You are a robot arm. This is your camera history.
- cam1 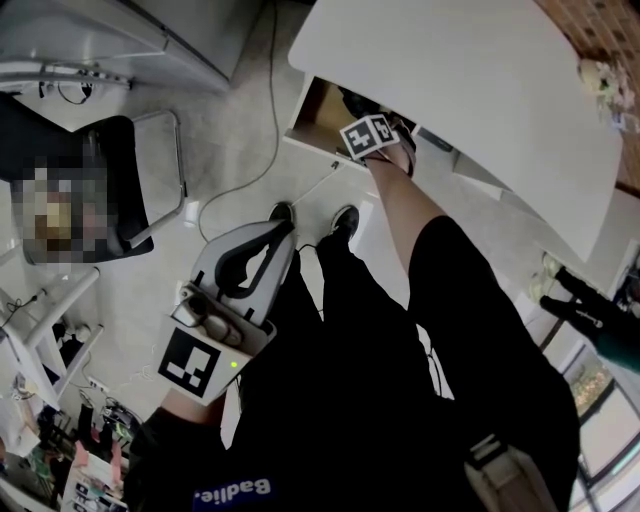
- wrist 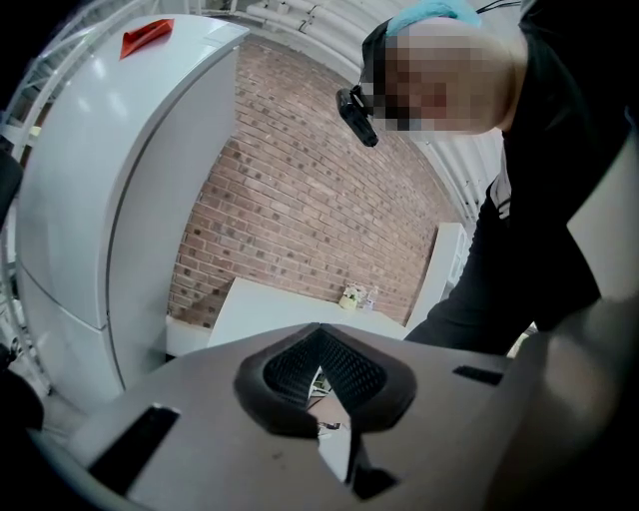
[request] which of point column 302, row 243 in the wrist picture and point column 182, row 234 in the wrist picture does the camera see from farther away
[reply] point column 302, row 243 in the wrist picture
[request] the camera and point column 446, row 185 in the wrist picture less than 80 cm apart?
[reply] no
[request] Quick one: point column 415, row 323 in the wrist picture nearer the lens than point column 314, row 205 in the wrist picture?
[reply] no
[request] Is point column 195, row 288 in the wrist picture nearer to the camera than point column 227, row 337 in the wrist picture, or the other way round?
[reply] point column 227, row 337 in the wrist picture
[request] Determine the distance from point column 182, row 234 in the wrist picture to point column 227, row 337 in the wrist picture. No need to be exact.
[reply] approximately 59 cm
